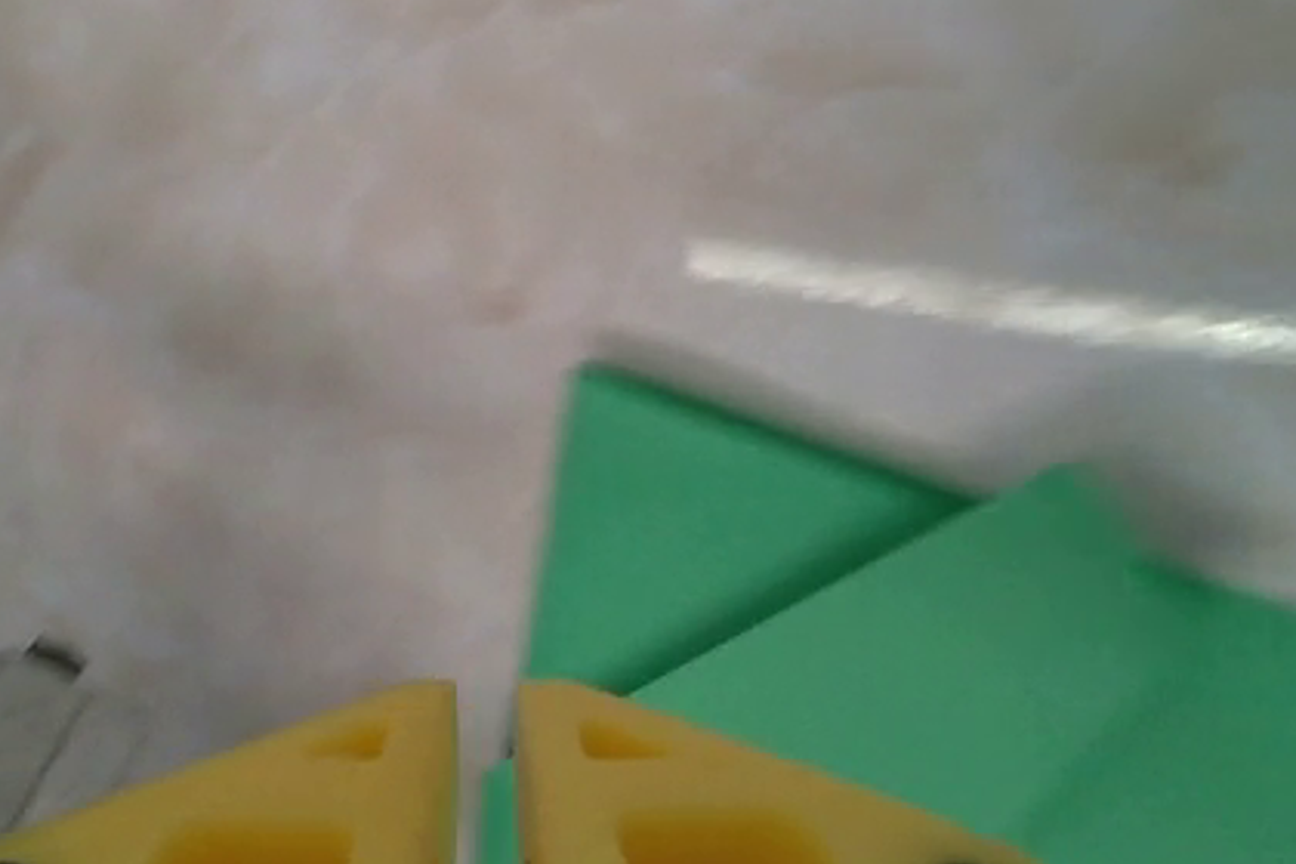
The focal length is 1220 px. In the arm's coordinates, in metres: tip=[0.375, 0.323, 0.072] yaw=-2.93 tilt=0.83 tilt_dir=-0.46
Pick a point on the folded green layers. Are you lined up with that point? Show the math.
Folded green layers: at (945, 668)
Spot straight below the gripper: (816, 601)
Offset right in the picture: about 0.014 m
Offset up in the picture: about -0.005 m
Picture right, in the arm's axes = (cos(yaw), sin(yaw)) = (cos(-2.93), sin(-2.93)) = (-0.978, -0.210)
Picture up, in the arm's axes = (-sin(yaw), cos(yaw)) = (0.210, -0.978)
Move = offset right * picture right + offset up * picture up = 0.014 * (-0.978, -0.210) + (-0.005) * (0.210, -0.978) = (-0.015, 0.002) m
Target = tip + move = (0.375, 0.323) + (-0.015, 0.002) = (0.360, 0.325) m
Distance to move = sqrt((-0.015)^2 + 0.002^2) = 0.015 m
Lined up (within 0.02 m)? 0.015 < 0.02, so yes
